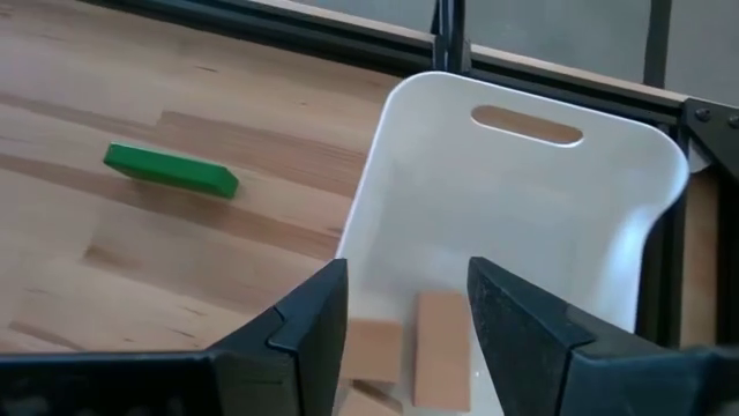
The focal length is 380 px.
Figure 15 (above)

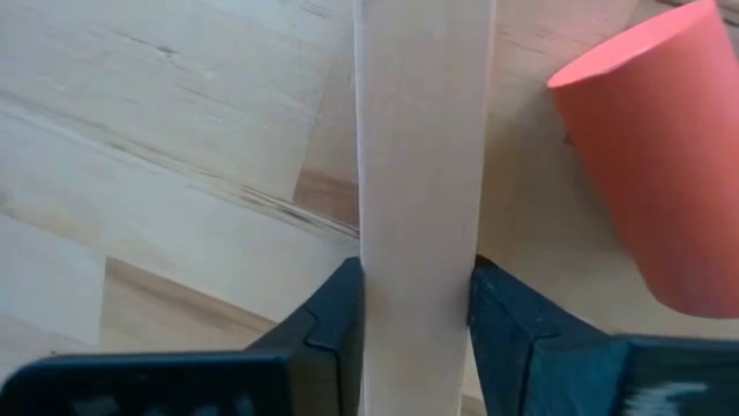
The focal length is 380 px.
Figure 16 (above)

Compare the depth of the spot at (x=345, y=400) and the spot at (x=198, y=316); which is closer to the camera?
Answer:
the spot at (x=345, y=400)
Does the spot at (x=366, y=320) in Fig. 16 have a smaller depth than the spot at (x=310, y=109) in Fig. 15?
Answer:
yes
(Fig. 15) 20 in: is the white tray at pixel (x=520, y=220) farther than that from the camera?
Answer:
no
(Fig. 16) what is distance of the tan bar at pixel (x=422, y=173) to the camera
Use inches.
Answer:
3.4 in
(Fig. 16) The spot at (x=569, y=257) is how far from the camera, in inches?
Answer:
4.0 in
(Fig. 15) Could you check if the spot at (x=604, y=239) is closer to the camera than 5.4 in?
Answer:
no
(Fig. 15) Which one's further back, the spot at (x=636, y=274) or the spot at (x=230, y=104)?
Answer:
the spot at (x=230, y=104)
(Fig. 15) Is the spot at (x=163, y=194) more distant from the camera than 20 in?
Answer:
no
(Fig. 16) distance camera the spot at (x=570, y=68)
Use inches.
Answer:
3.2 in
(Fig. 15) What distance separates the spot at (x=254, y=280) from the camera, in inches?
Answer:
9.1 in
